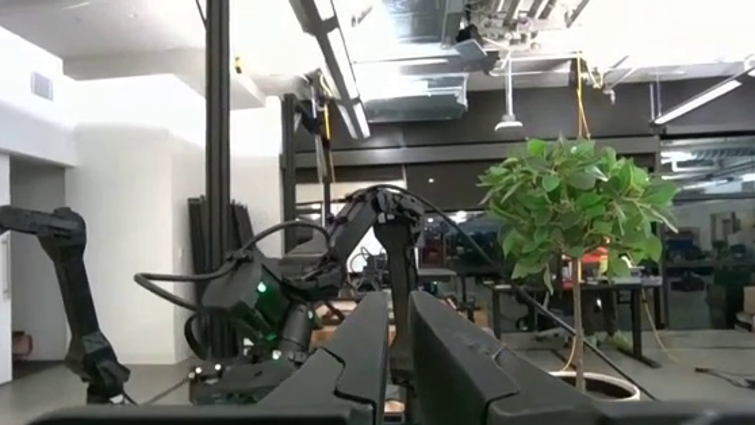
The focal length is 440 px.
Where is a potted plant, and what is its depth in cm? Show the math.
Location: (575, 202)
Edge pixels: (517, 155), (629, 267)
Size in pixels = √((629 − 517)² + (267 − 155)²) = 158 px
True size ≈ 19.7 cm
Distance = focal length × true size ÷ size in pixels = 440 × 19.7 ÷ 158 = 54.9 cm
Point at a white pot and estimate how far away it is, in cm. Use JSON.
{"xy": [608, 385], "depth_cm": 58.5}
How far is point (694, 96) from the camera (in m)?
4.526
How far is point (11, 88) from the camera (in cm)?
385.1
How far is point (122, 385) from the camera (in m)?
0.853
